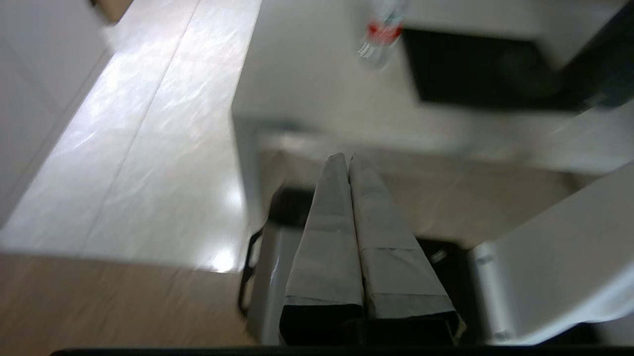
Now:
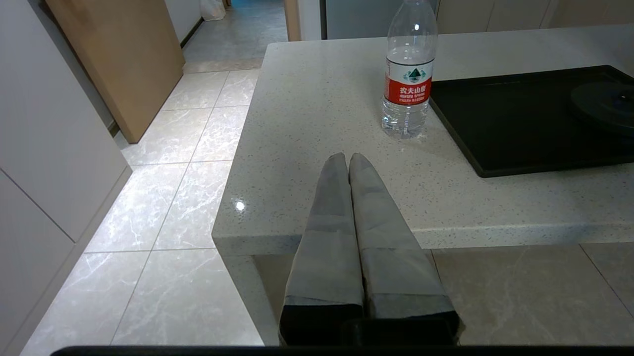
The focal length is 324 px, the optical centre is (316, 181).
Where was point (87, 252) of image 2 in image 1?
[71, 127]
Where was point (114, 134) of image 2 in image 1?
[91, 7]
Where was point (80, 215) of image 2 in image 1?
[63, 90]
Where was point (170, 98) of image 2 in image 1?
out of view
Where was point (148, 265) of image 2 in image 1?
[132, 147]
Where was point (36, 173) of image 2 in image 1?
[20, 38]
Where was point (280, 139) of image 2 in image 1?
[280, 50]
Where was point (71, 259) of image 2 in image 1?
[56, 131]
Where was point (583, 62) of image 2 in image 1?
[525, 31]
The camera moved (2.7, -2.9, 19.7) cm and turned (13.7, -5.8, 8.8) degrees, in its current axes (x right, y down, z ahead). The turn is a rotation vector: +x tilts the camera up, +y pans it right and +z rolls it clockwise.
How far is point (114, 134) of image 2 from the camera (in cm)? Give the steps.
Match in image 1: (91, 7)
Lens distortion: small
Without the rotation = (91, 7) rotated by (-13.7, 5.8, -8.8) degrees = (136, 132)
Disparity in x = 136 - 114 = 22 px
Pixels from centre = 136 - 316 = -180 px
Depth = (focal length × move right - pixels from centre × move ahead) / disparity = (324 × 2.7 - (-180) × 19.7) / 22 = (874.8 - (-3546)) / 22 = 4420.8 / 22 = 200.9 cm
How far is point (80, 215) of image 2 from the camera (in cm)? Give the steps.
Match in image 1: (63, 90)
Lens distortion: small
Without the rotation = (63, 90) rotated by (-13.7, 5.8, -8.8) degrees = (113, 206)
Disparity in x = 113 - 80 = 33 px
Pixels from centre = 113 - 316 = -203 px
Depth = (focal length × move right - pixels from centre × move ahead) / disparity = (324 × 2.7 - (-203) × 19.7) / 33 = (874.8 - (-3999.1)) / 33 = 4873.9 / 33 = 147.7 cm
